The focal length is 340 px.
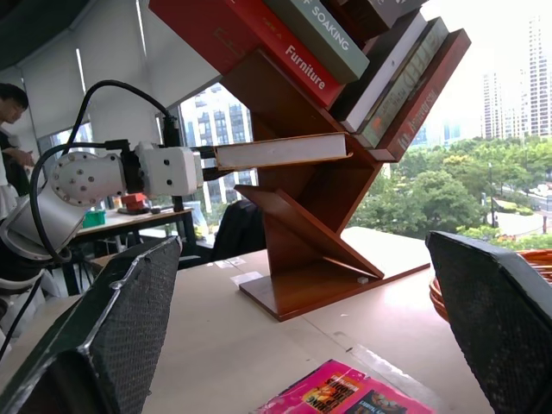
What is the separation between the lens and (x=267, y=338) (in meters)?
0.404

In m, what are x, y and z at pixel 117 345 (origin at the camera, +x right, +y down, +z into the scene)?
(-0.029, 0.026, 0.063)

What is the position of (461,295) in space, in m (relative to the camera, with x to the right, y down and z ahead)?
(0.046, 0.021, 0.083)

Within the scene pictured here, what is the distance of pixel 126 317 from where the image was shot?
6.7cm

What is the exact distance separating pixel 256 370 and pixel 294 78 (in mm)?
338

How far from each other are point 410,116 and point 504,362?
0.426 meters

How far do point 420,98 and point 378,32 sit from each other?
0.103 meters

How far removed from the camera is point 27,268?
13.34 inches

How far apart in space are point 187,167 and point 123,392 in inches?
10.57

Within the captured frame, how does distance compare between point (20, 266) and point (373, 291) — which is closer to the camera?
point (20, 266)

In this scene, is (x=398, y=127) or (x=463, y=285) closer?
(x=463, y=285)

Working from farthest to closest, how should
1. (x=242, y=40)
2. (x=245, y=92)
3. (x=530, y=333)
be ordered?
(x=245, y=92), (x=242, y=40), (x=530, y=333)

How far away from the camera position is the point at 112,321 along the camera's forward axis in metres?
0.062

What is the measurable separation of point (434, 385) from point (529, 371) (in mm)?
259

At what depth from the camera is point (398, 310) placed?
16.40 inches

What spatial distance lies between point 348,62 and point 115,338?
16.10 inches

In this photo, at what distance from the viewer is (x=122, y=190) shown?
0.340 metres

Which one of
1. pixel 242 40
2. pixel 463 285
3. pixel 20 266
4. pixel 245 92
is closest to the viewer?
pixel 463 285

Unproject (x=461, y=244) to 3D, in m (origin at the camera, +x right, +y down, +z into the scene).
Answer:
(0.046, 0.009, 0.082)

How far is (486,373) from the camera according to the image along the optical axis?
0.238 ft

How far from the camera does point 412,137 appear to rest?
0.446 meters

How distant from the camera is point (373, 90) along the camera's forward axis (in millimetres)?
447

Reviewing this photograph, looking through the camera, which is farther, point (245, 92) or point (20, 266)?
point (245, 92)
